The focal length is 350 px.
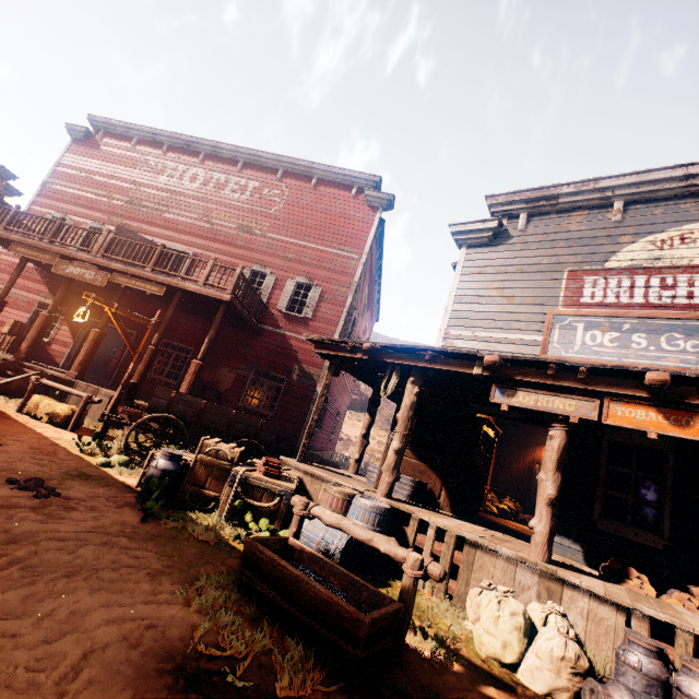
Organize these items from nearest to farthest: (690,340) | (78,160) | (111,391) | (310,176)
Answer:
1. (690,340)
2. (111,391)
3. (310,176)
4. (78,160)

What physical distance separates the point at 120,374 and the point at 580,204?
1601 cm

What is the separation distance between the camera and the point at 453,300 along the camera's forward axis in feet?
29.7

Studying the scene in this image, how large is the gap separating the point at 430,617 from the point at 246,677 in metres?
2.76

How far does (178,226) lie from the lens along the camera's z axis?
1555 cm

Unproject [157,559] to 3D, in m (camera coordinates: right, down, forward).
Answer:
(-1.96, 2.15, 3.58)

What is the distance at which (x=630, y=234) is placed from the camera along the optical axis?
291 inches

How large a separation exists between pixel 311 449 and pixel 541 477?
36.7ft

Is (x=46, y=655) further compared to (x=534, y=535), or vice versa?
(x=534, y=535)

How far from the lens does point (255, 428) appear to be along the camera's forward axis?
25.9 ft

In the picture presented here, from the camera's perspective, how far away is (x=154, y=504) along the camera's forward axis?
460 centimetres

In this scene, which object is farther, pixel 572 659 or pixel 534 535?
pixel 534 535

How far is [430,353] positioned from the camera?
20.8 ft

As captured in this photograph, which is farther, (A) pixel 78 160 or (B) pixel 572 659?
(A) pixel 78 160

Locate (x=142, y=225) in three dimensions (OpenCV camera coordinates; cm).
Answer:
(-928, -556, 1567)

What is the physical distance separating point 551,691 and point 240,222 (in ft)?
54.0

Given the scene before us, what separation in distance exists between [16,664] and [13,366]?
39.6ft

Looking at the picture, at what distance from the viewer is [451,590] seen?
5.04 metres

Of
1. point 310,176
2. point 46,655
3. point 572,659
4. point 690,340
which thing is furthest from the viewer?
point 310,176

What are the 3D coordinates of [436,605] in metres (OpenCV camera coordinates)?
(1.18, 3.50, 4.77)

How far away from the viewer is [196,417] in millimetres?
7402

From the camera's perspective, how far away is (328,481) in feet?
22.2

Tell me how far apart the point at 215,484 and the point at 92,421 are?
6.95 metres
